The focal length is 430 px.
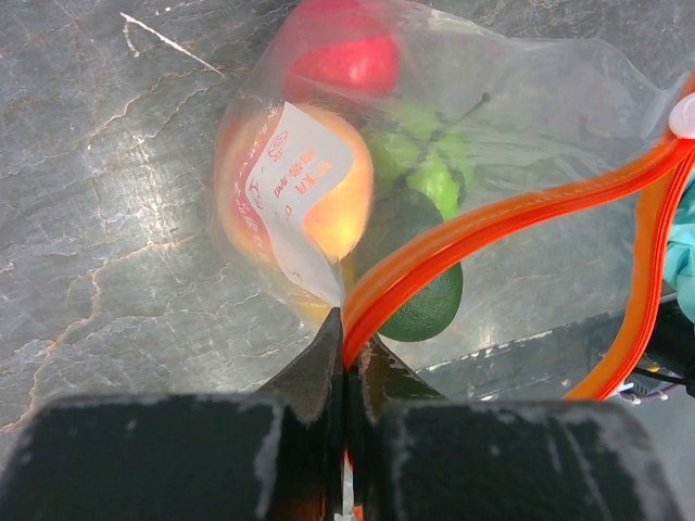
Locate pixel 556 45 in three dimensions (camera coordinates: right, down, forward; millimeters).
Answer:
(169, -180, 351)

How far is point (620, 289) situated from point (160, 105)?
1.617ft

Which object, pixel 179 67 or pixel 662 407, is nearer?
pixel 179 67

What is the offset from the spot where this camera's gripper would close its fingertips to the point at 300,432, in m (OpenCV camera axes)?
(-0.003, -0.002, -0.107)

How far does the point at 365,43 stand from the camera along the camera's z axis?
0.980 ft

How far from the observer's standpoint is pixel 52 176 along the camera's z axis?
0.28 meters

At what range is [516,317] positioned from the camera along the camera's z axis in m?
0.44

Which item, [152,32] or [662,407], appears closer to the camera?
[152,32]

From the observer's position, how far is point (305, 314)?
0.37m

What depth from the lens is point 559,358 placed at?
0.48 metres

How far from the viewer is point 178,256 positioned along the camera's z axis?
32.3cm

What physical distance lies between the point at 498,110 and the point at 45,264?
37.0cm

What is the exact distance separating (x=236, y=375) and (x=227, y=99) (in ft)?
0.75

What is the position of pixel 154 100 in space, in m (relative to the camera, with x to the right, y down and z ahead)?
(-0.134, -0.107, 0.282)

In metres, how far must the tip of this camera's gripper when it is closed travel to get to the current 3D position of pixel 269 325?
0.23

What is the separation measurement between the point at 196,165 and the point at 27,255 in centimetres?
13.2

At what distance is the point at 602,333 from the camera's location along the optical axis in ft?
1.61

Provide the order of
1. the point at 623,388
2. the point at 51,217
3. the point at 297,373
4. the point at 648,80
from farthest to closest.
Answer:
the point at 623,388
the point at 648,80
the point at 51,217
the point at 297,373

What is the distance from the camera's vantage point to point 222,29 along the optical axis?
27.9cm

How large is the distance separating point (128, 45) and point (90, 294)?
0.18 metres

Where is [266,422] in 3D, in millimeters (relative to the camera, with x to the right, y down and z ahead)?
(-7, 13, 33)

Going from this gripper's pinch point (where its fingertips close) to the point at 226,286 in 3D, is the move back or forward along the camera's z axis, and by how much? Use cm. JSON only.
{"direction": "forward", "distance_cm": 19.3}

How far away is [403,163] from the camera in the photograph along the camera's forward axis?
1.103 feet

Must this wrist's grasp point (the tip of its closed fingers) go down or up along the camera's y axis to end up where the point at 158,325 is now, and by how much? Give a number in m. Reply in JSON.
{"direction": "down", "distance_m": 0.033}

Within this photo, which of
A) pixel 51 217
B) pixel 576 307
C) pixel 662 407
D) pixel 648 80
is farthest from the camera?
pixel 662 407

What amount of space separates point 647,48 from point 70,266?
1.683ft

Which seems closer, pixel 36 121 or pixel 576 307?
pixel 36 121
